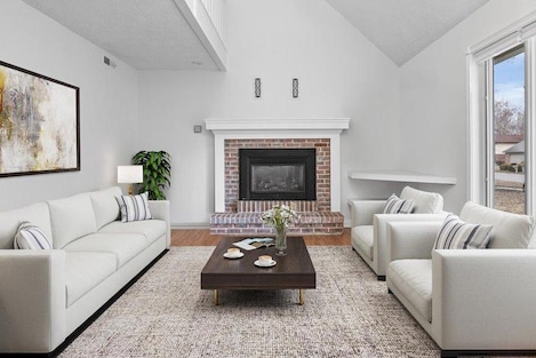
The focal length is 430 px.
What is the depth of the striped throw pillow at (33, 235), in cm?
298.4
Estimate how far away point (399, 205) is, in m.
4.547
